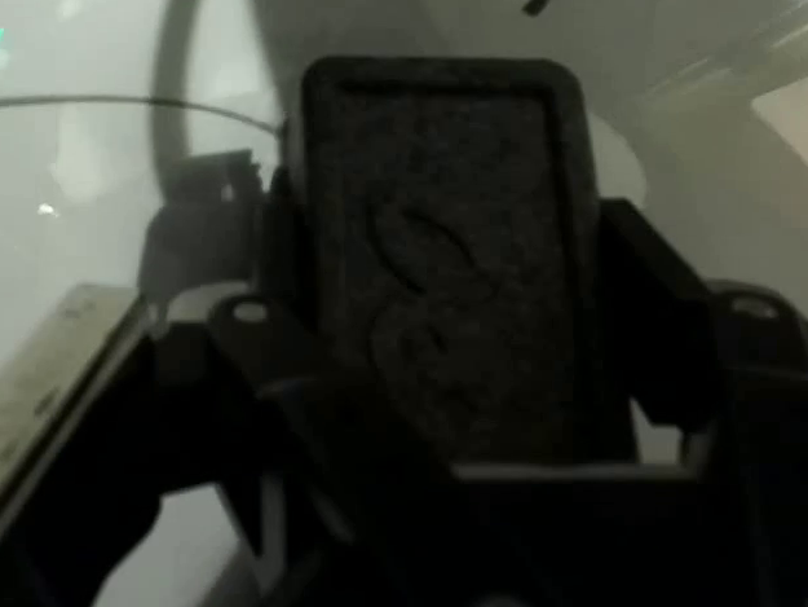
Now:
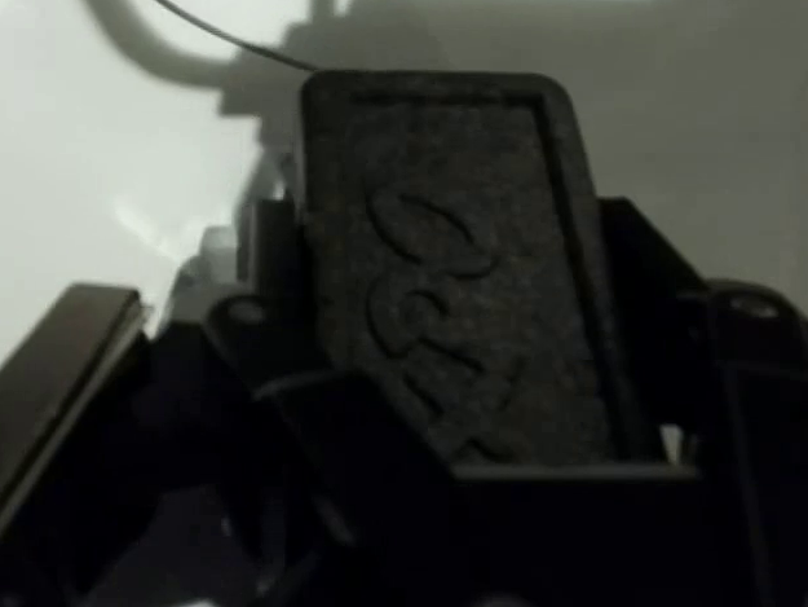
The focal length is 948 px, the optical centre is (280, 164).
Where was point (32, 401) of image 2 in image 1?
on the gripper
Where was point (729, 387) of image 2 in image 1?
on the gripper
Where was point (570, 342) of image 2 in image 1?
moved
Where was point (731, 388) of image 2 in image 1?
on the gripper
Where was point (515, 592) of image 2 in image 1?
on the gripper
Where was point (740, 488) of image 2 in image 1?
on the gripper
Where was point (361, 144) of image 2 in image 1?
moved
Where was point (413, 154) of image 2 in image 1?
moved
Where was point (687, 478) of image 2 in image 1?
on the gripper
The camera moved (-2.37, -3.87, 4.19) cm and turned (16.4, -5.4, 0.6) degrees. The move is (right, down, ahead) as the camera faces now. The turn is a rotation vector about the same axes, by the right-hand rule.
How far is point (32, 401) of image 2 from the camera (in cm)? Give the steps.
In image 1: it moves with the camera, so can't triangulate
Estimated depth: about 10.2 cm
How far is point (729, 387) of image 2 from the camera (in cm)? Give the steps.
In image 1: it moves with the camera, so can't triangulate
Estimated depth: about 10.1 cm
